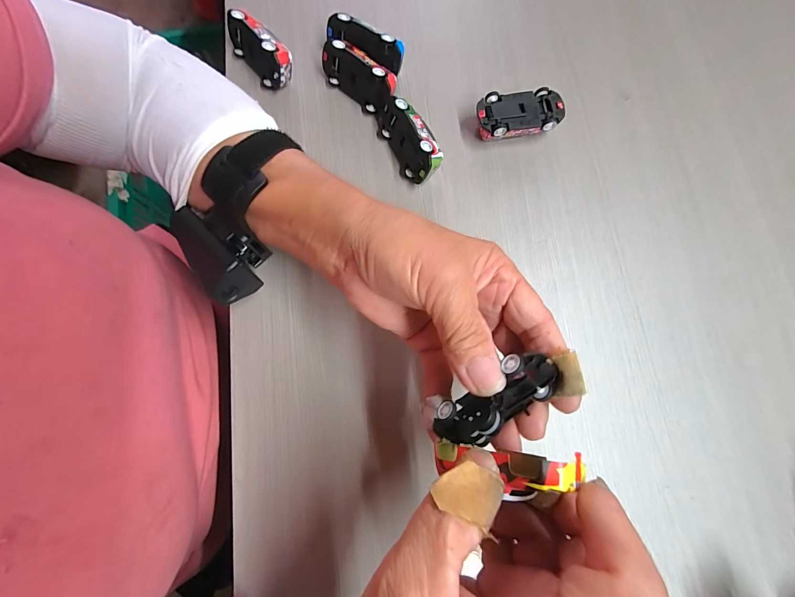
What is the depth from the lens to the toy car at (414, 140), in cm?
25.9
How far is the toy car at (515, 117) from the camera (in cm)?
26.7
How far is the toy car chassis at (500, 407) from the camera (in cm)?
16.4
